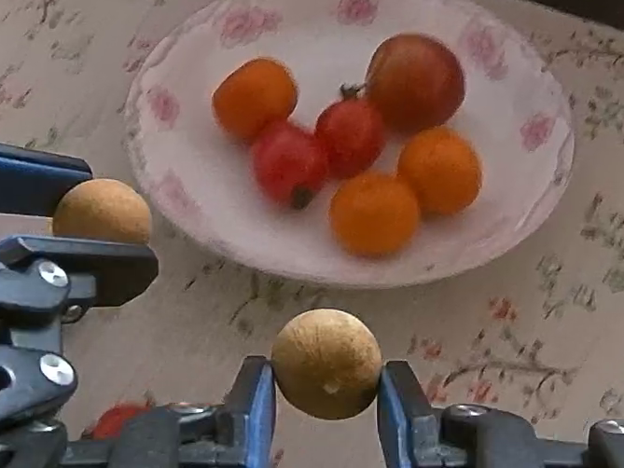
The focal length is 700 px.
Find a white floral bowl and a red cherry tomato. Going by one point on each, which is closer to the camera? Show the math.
White floral bowl: at (322, 28), depth: about 33.3 cm
Red cherry tomato: at (291, 167), depth: about 25.8 cm
Comparison: 25.8 < 33.3
Closer: red cherry tomato
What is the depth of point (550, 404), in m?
0.226
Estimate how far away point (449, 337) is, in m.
0.245
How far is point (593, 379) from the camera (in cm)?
23.2
